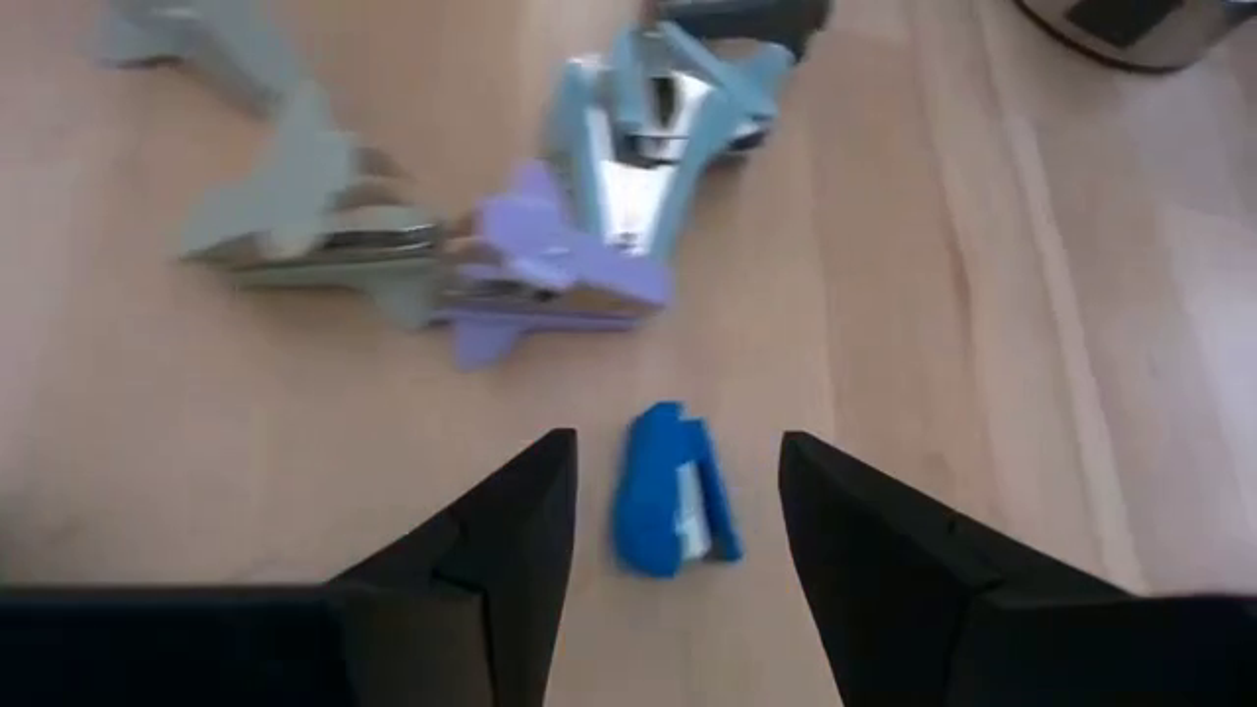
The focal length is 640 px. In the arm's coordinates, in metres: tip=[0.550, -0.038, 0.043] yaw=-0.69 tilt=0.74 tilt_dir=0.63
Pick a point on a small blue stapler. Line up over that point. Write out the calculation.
Small blue stapler: pixel (668, 497)
Where the gripper would land: (640, 491)
Gap right in the image ≈ 0.007 m
Gap up in the image ≈ -0.001 m
Image right, in the arm's axes = (cos(yaw), sin(yaw)) = (cos(-0.69), sin(-0.69)) = (0.771, -0.637)
Image up, in the arm's axes = (-sin(yaw), cos(yaw)) = (0.637, 0.771)
Move = gap right × image right + gap up × image up = 0.007 × (0.771, -0.637) + (-0.001) × (0.637, 0.771) = (0.005, -0.005) m
Target = tip + move = (0.550, -0.038) + (0.005, -0.005) = (0.555, -0.043) m
Length of the move = √(0.005² + (-0.005)²) = 0.007 m
Lined up before the move (within 0.02 m)? 0.007 < 0.02, so yes
